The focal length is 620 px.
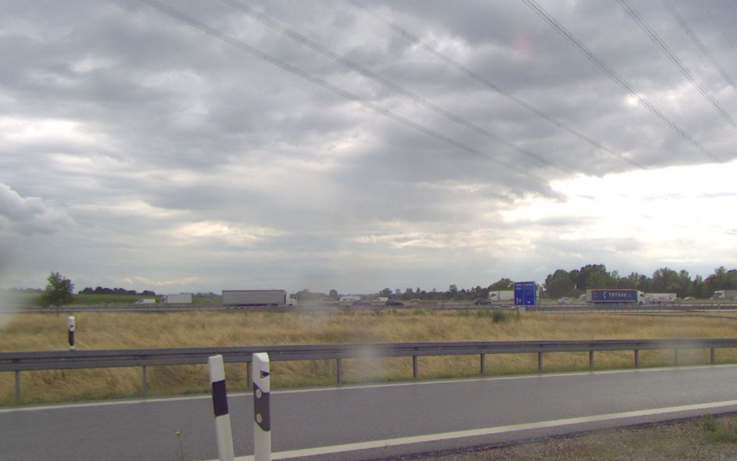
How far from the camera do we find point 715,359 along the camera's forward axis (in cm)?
1812

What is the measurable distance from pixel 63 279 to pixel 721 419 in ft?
277

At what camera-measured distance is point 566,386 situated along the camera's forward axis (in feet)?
36.3

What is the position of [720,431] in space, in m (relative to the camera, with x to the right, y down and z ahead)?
(3.98, 2.18, 6.74)

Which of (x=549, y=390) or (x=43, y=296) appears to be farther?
(x=43, y=296)

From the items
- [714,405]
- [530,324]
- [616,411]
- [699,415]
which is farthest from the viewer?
[530,324]

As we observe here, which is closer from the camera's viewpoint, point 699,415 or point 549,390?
point 699,415

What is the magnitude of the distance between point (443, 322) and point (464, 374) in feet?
97.5

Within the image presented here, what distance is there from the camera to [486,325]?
1586 inches

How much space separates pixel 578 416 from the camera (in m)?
7.75

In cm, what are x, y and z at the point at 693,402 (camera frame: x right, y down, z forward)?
(489, 249, 901)

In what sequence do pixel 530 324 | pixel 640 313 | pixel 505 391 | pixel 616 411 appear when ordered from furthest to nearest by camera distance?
pixel 640 313
pixel 530 324
pixel 505 391
pixel 616 411

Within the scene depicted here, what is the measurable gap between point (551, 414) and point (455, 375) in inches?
209

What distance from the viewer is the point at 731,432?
671 centimetres

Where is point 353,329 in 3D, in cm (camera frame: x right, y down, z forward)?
(-92, 608, 3929)

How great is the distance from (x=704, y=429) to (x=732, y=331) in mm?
16206

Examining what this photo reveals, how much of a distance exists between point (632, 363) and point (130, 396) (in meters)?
12.7

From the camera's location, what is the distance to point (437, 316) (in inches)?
1929

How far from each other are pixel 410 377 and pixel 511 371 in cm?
286

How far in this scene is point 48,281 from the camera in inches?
3130

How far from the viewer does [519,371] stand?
45.9ft

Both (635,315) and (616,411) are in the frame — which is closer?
(616,411)

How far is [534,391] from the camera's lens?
10303 millimetres
